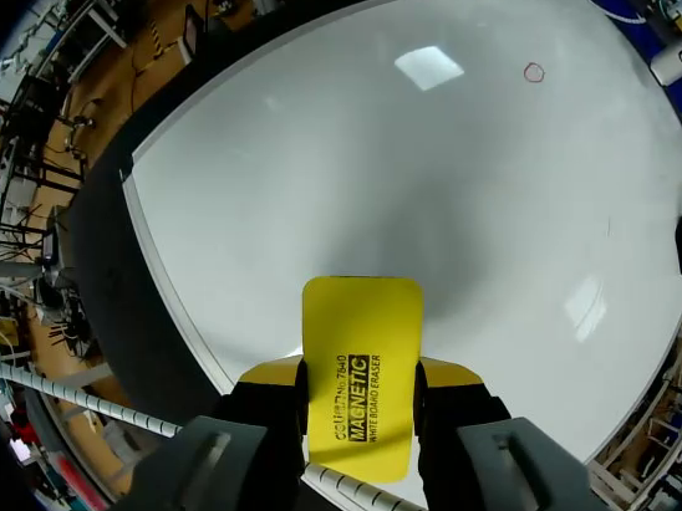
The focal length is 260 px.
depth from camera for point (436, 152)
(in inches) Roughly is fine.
Estimated at 6 in.

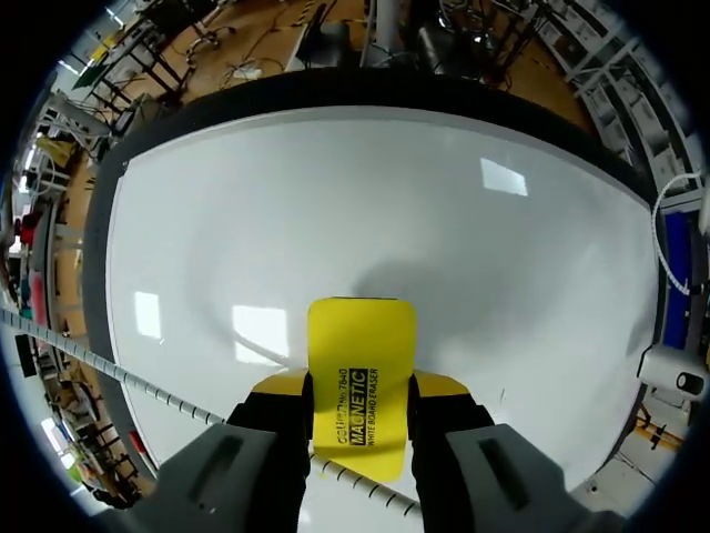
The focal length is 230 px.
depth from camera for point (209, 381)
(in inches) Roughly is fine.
Estimated at 6 in.

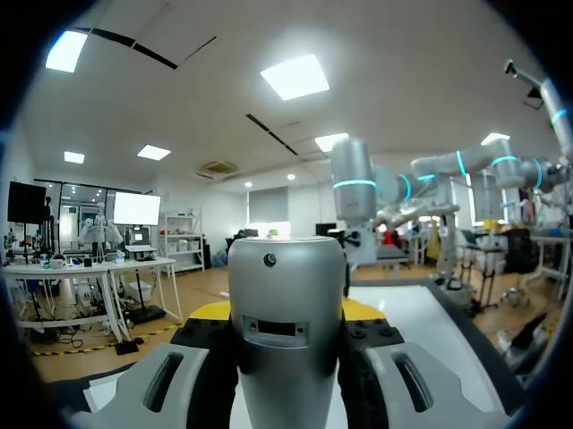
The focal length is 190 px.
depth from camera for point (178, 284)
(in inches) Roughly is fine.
Estimated at 122 in.

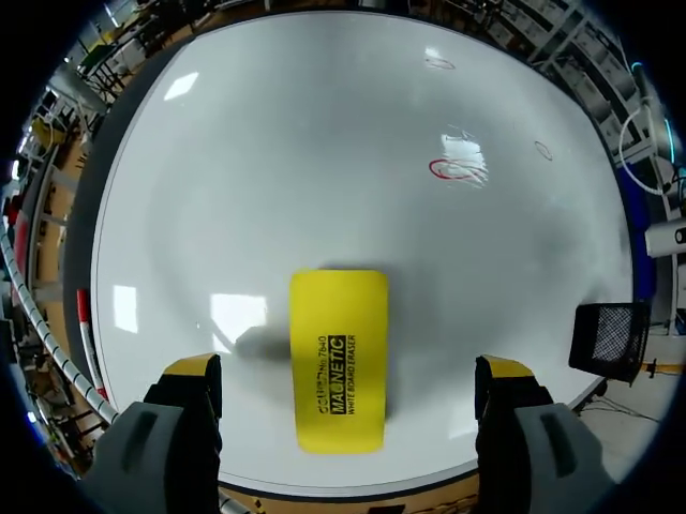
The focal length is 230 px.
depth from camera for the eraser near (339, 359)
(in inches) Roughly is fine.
Estimated at 4 in.

